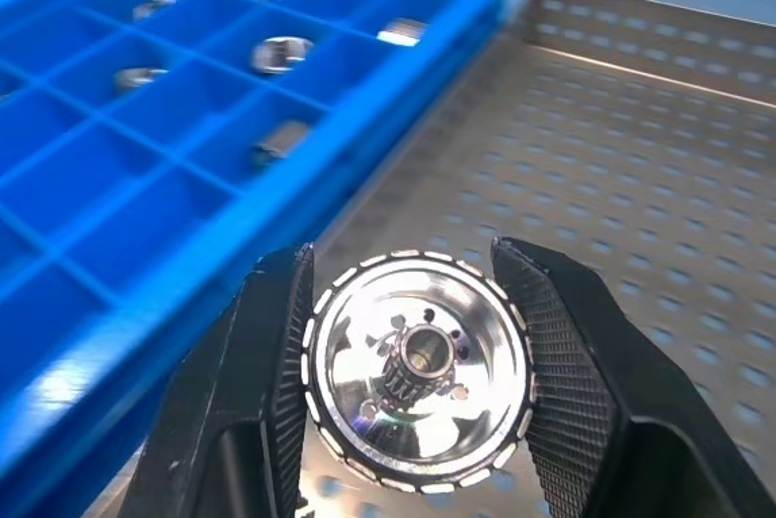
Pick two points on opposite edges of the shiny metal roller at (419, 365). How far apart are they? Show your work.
Physical size: about 3.7 cm
Opposite edges: (419, 252), (419, 492)
Size in the image = 492 - 252 = 240 px
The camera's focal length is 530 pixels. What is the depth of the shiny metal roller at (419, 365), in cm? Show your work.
Depth = focal length * physical size / size in the image = 530 * 3.7 / 240 = 8.2 cm
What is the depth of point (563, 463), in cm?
7.3
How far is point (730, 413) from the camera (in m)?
0.180
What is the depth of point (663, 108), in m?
0.289
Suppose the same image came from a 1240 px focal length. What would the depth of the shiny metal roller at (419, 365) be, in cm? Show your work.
Depth = focal length * physical size / size in the image = 1240 * 3.7 / 240 = 19.1 cm
